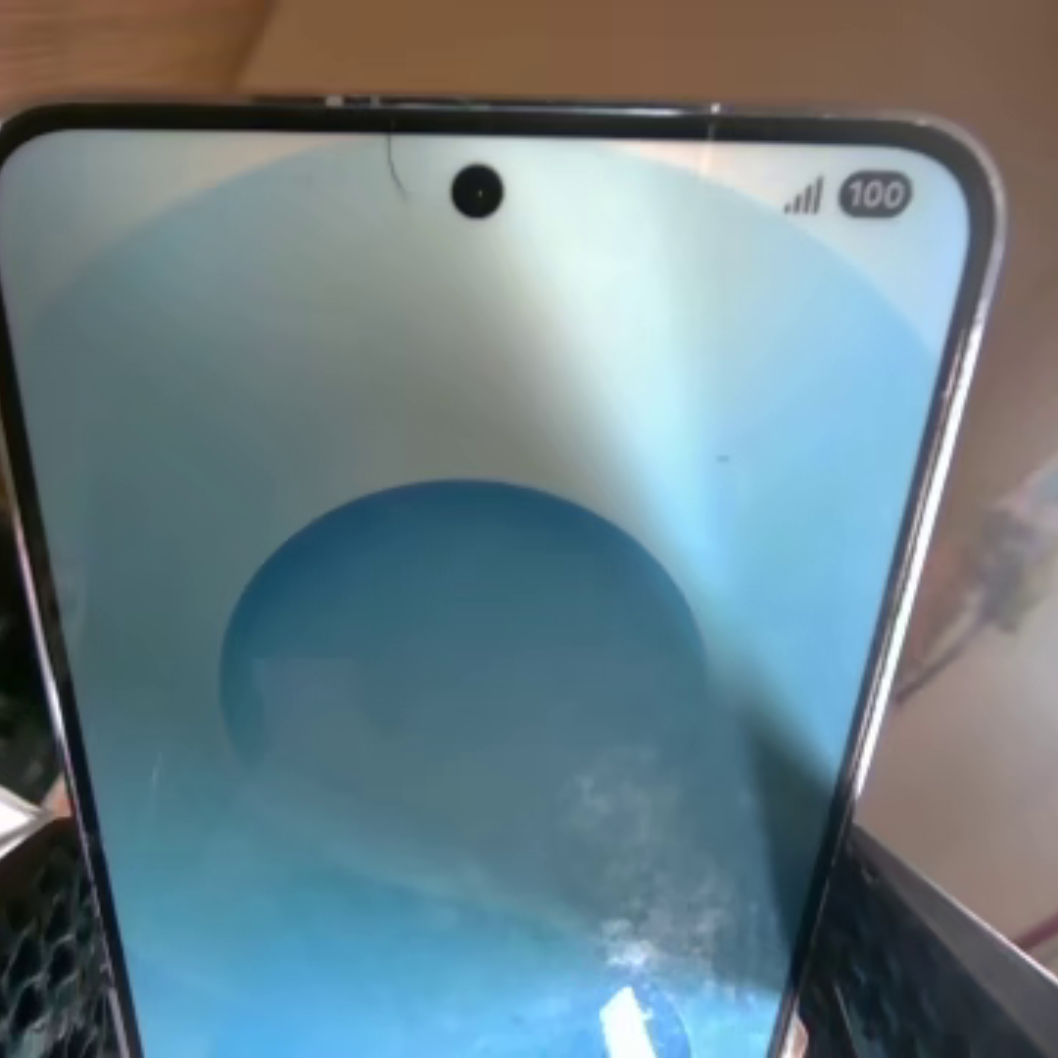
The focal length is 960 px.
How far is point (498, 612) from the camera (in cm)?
7.6
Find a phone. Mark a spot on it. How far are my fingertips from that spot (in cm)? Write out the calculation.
Where the fingertips would meet: at (444, 869), depth ≈ 9.5 cm
Phone: at (483, 377), depth ≈ 6.8 cm
Ahead = object depth - fingertip depth = 6.8 - 9.5 = -2.7 cm
Right of the fingertips ≈ 0.3 cm
Down from the fingertips ≈ -4.5 cm
Distance = √(ahead² + right² + down²) = √((-2.7)² + 0.3² + (-4.5)²) = 5.3 cm
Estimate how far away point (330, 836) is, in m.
0.085
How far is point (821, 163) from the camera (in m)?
0.063
